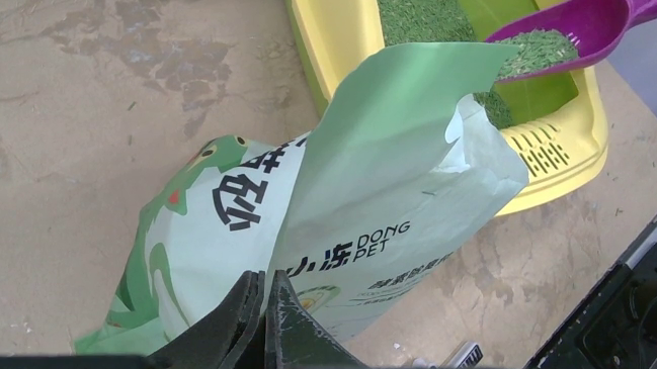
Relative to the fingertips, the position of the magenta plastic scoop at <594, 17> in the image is higher.
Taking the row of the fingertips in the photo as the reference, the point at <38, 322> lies below it.
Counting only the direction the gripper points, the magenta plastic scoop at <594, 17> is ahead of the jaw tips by 27.4 cm.
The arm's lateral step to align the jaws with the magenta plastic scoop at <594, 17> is 26.0 cm right.
